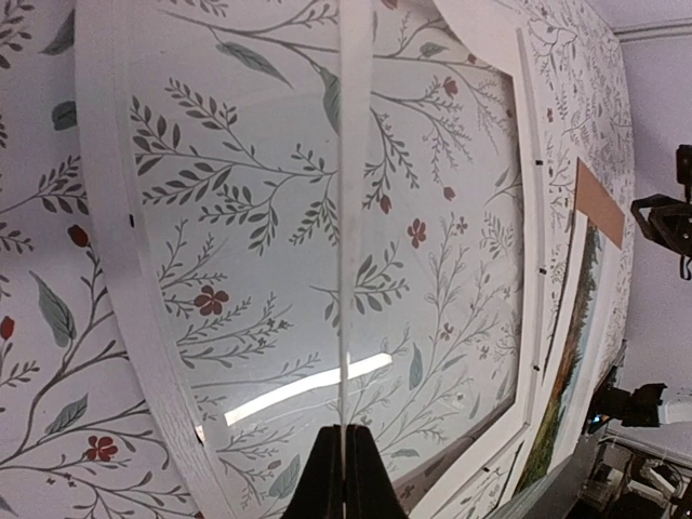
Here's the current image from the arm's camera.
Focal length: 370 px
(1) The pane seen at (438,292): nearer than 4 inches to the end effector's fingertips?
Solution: Nope
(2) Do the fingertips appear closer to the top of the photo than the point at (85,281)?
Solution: Nope
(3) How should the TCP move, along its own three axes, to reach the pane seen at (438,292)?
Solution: Right 2.5 inches; down 1.5 inches; forward 5.7 inches
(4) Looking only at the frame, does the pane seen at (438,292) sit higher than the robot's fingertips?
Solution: Yep
